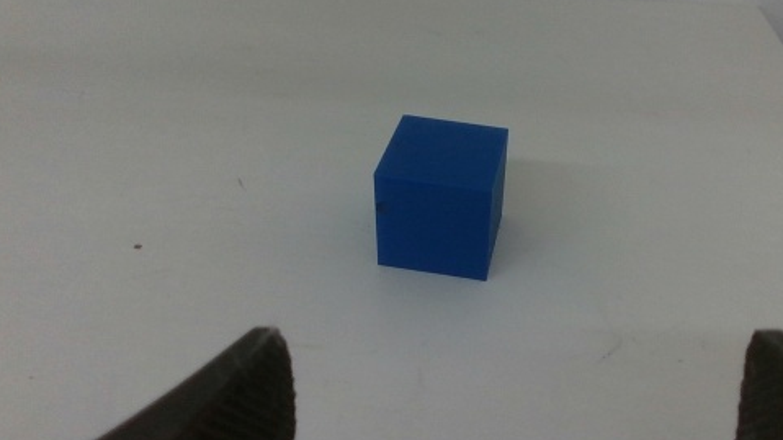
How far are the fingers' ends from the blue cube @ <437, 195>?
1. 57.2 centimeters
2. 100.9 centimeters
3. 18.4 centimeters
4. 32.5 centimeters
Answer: 3. 18.4 centimeters
